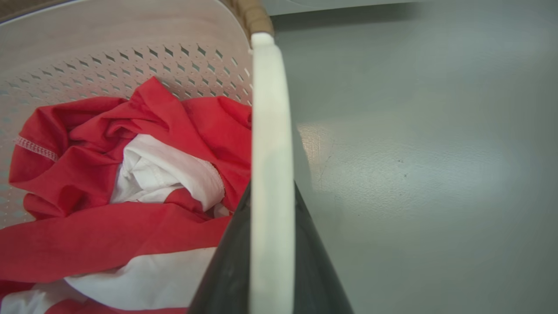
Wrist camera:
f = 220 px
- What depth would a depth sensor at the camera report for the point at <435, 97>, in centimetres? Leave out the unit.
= 19.0
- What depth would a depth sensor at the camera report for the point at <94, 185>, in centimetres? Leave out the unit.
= 18.3
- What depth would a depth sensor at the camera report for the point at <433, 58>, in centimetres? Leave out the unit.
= 19.0
